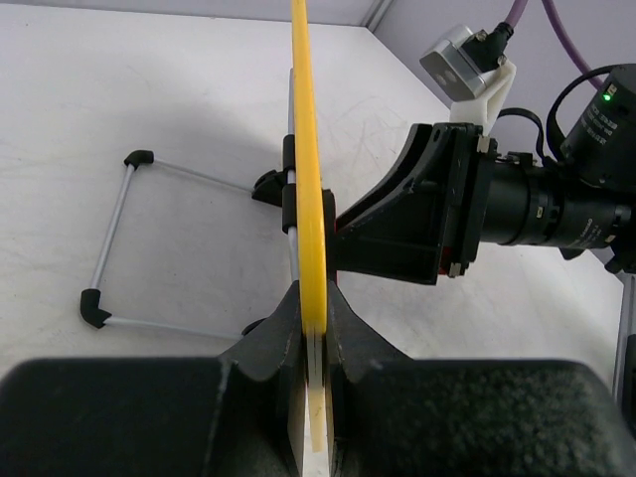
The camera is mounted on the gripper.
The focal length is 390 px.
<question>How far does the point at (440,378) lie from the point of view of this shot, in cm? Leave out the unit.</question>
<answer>3.2</answer>
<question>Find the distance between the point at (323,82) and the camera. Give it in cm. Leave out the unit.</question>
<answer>57.3</answer>
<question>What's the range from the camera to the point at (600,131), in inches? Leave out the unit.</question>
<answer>8.7</answer>
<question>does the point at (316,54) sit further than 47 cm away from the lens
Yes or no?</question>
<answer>Yes.</answer>
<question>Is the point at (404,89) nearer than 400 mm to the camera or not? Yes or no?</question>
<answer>No.</answer>
